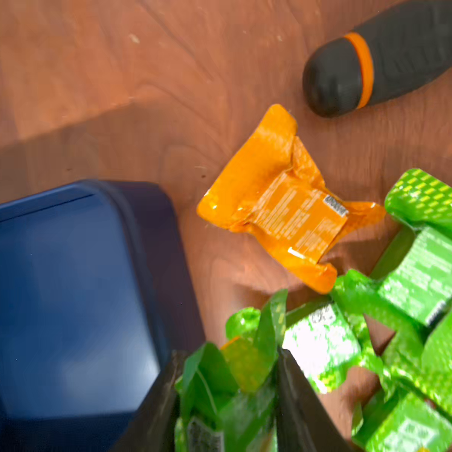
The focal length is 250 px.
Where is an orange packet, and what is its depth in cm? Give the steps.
Pixel: (269, 196)
Edges: (233, 156), (344, 235)
Apparent size = √((344 − 233)² + (235 − 156)²) = 136 px
Real size ≈ 7.2 cm
Distance = focal length × real size ÷ apparent size = 250 × 7.2 ÷ 136 = 13.2 cm
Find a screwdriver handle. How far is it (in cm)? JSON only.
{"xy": [405, 46], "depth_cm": 11.0}
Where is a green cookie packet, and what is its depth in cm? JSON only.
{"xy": [402, 424], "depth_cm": 14.0}
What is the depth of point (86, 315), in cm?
18.7
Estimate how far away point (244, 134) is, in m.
0.156
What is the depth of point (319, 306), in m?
0.145
